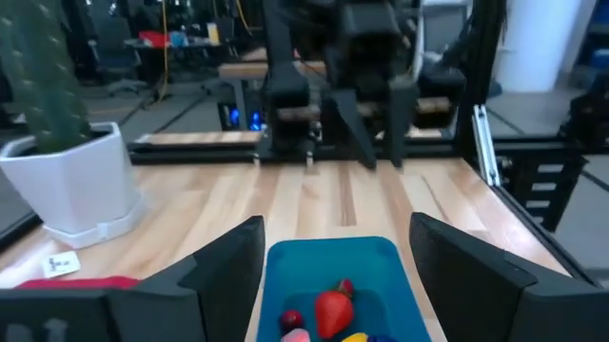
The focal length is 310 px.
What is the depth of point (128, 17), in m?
4.221
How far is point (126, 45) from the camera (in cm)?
435.6
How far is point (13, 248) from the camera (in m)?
0.432
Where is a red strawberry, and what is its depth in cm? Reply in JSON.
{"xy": [333, 302], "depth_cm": 29.0}
